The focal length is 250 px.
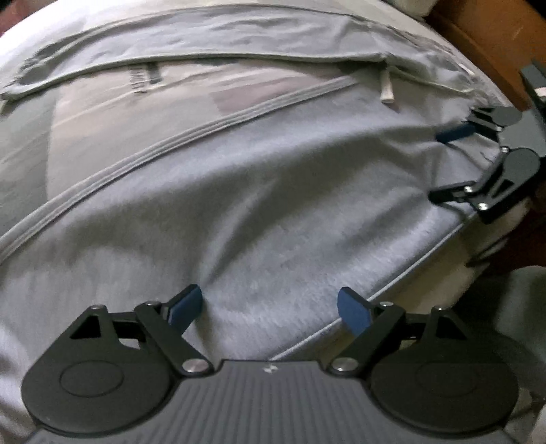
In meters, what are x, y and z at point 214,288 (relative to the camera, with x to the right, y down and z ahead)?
(-0.034, 0.035, 0.150)

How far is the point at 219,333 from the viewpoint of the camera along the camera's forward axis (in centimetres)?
14.0

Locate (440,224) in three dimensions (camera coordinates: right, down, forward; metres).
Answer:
(0.156, -0.005, 0.197)

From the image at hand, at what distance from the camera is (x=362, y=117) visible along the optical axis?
231mm

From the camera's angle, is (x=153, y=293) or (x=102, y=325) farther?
(x=153, y=293)

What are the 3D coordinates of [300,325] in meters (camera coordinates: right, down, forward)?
(0.018, 0.057, 0.147)

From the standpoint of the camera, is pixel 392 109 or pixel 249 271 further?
pixel 392 109

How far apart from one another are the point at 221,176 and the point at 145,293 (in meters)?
0.095

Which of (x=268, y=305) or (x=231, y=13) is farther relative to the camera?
(x=231, y=13)

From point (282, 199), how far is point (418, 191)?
0.438 ft

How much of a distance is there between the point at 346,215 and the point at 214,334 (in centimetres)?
12.3

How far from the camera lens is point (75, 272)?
13.7 cm

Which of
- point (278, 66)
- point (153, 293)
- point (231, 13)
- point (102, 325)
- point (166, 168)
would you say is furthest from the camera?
point (231, 13)

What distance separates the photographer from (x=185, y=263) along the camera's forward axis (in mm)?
153

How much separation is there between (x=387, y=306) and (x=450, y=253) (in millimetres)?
155

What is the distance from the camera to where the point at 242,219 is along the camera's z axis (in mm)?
169

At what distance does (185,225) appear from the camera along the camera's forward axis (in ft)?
0.531

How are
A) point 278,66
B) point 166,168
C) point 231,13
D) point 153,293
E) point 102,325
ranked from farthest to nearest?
point 231,13, point 278,66, point 166,168, point 153,293, point 102,325

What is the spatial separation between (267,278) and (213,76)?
21.0 centimetres

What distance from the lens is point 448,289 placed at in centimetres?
17.9

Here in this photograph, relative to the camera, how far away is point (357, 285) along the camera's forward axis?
0.164 metres

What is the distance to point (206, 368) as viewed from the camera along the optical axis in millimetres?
60
